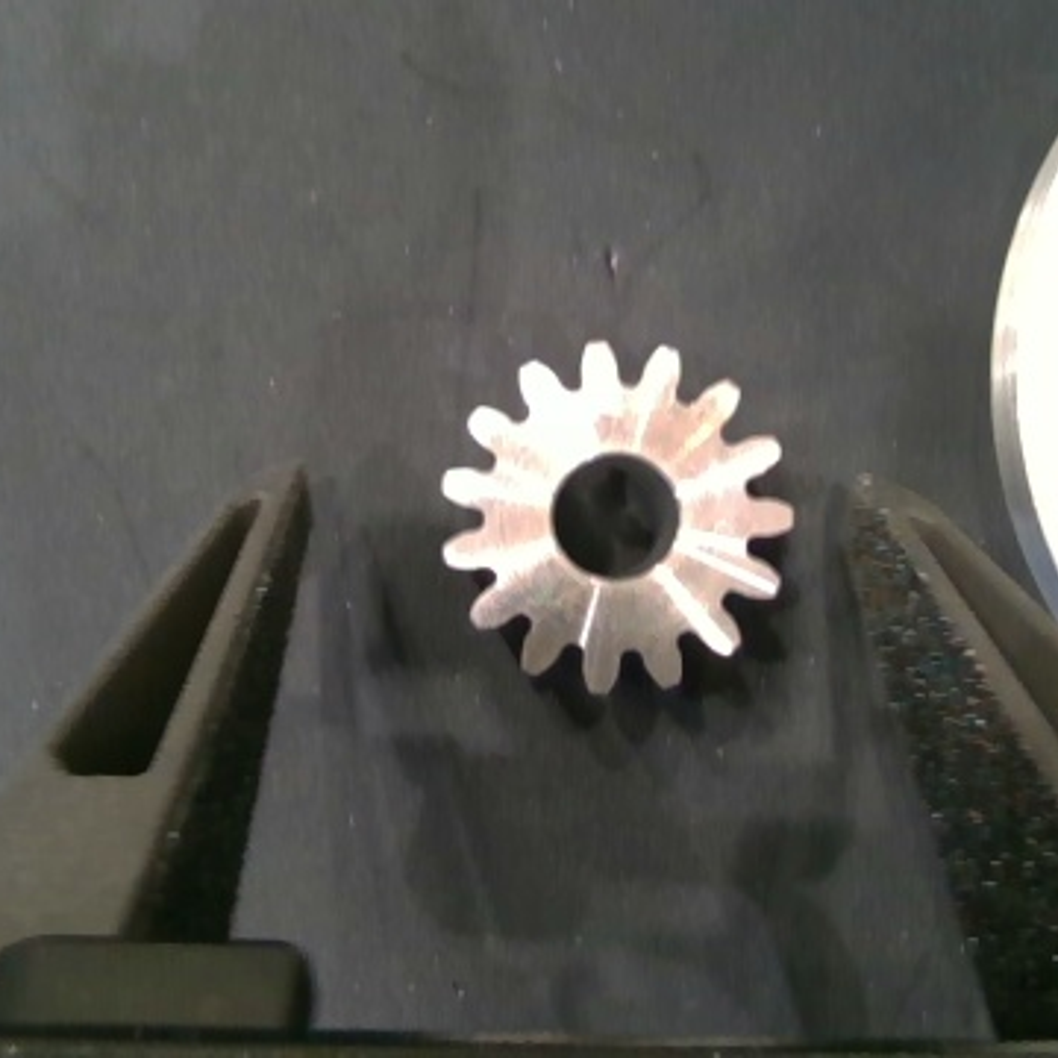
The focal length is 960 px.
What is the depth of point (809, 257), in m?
0.14
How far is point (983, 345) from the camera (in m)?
0.14
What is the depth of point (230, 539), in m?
0.11
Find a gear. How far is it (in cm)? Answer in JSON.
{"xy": [624, 515], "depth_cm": 13.4}
